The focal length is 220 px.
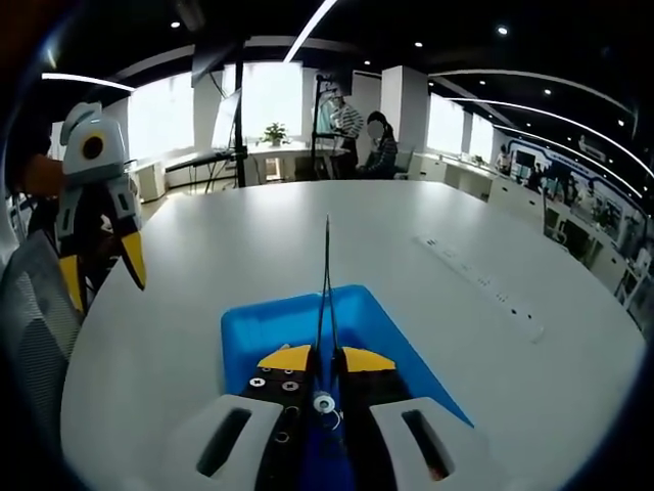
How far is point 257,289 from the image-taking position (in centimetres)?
24.7

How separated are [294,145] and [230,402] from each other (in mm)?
2790

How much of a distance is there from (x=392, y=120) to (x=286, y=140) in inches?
82.43

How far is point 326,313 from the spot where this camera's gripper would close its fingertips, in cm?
5.9

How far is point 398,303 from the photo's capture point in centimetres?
23.9

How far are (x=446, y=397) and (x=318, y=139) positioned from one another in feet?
7.051

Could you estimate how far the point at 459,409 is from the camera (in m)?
0.082

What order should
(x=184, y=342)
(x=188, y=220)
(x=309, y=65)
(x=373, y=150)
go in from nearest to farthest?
1. (x=184, y=342)
2. (x=188, y=220)
3. (x=373, y=150)
4. (x=309, y=65)

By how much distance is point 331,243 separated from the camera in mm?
353

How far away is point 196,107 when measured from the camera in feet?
9.315

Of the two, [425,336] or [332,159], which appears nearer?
[425,336]

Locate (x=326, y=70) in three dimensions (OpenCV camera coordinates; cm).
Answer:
(-1.5, -156.7, 139.2)

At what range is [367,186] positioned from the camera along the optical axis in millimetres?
706

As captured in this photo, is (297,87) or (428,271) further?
(297,87)

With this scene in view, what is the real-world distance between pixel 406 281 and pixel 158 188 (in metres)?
4.382

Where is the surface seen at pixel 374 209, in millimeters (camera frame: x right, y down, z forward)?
(112, -100, 509)

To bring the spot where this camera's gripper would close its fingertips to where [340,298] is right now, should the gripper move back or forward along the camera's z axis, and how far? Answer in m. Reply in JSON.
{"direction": "forward", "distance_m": 0.056}

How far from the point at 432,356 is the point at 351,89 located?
5.943 ft

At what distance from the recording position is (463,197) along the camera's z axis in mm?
731

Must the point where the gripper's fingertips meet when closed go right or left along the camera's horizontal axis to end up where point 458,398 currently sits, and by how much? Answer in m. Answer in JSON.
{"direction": "right", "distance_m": 0.109}

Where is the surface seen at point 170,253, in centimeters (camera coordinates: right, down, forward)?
(-27.5, 0.4, 30.3)

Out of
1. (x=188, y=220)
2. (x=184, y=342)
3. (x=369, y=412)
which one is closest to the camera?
(x=369, y=412)

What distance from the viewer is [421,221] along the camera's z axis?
0.462 m

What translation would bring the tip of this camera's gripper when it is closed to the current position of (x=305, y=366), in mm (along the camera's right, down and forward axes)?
(-14, -13, -44)

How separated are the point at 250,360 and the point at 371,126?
7.484 feet

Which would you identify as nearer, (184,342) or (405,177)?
(184,342)

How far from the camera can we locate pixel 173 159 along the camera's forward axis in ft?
10.263
